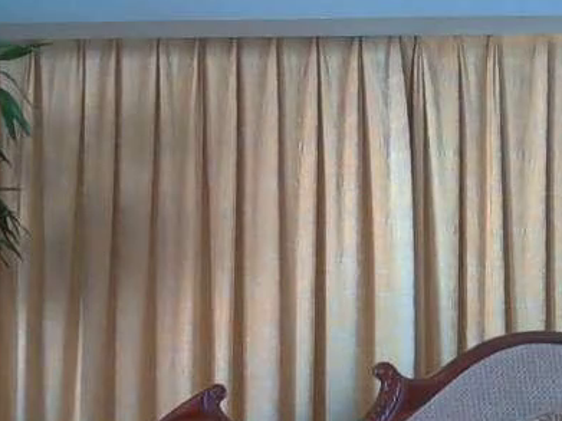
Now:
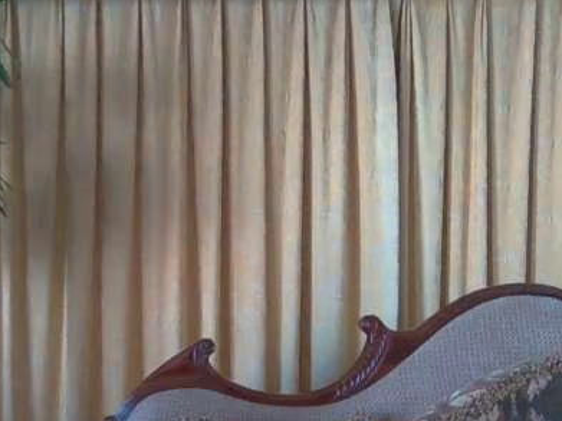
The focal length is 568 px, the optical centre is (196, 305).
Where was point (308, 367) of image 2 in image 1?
[322, 415]
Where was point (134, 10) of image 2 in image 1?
[152, 63]
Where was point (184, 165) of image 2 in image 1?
[199, 211]
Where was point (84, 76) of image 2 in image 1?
[102, 125]
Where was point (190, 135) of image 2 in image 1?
[205, 182]
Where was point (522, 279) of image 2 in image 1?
[542, 327]
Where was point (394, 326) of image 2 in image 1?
[410, 374]
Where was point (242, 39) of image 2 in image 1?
[256, 89]
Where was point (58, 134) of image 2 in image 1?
[76, 180]
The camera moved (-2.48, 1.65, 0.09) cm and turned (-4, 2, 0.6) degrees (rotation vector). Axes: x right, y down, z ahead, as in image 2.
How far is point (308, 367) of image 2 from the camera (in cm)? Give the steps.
Match in image 1: (322, 415)
Lens distortion: small
Without the rotation = (322, 415) rotated by (4, -2, -0.6) degrees = (301, 373)
Shift in x = 301 - 308 = -7 px, too small to triangulate
Depth by eye ≈ 244.7 cm
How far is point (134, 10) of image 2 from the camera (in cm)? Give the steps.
Match in image 1: (152, 63)
Lens distortion: small
Without the rotation = (152, 63) rotated by (4, -2, -0.6) degrees = (127, 14)
Shift in x = 127 - 134 = -7 px, too small to triangulate
Depth by eye ≈ 238.7 cm
